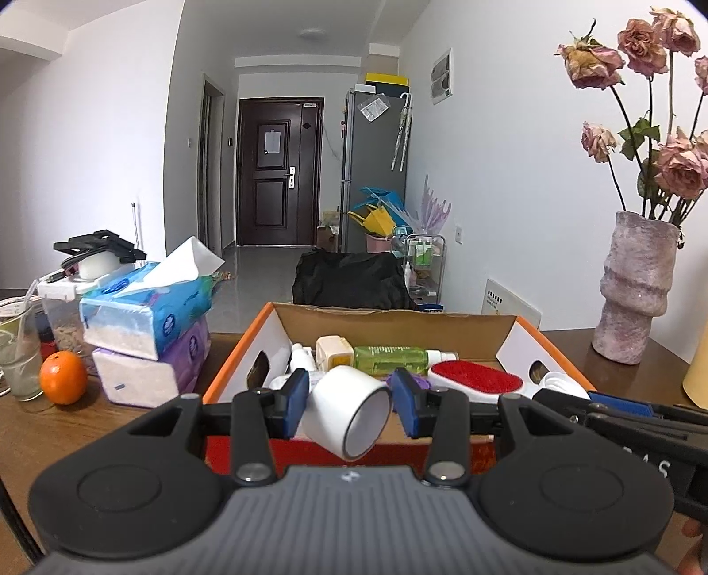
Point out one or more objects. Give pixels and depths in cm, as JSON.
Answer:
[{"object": "white plastic cylinder jar", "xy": [350, 414], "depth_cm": 12.4}, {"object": "orange-rimmed cardboard box", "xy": [390, 316], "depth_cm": 40.7}]

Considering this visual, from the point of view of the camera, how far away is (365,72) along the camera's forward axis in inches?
128.31

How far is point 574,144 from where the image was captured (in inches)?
31.41

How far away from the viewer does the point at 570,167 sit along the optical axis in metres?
0.84

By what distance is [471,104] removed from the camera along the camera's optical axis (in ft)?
4.87

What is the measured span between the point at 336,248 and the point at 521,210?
2.59 metres

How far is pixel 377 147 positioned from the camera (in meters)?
2.69

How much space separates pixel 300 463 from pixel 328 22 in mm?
3802

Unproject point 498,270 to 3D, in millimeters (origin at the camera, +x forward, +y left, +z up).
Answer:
(1347, -641, 104)

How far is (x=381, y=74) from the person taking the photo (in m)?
2.58

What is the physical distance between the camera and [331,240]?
387.1 cm

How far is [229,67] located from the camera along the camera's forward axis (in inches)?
128.72

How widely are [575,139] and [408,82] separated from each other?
7.688 feet

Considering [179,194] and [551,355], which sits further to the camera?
[179,194]

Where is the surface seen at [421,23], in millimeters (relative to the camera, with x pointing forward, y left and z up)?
(2098, -598, 2344)

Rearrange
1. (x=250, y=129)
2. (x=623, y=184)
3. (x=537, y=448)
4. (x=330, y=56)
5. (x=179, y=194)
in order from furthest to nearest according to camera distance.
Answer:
(x=250, y=129) → (x=330, y=56) → (x=179, y=194) → (x=623, y=184) → (x=537, y=448)

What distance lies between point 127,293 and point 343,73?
15.380 feet

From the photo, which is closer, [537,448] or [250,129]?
[537,448]
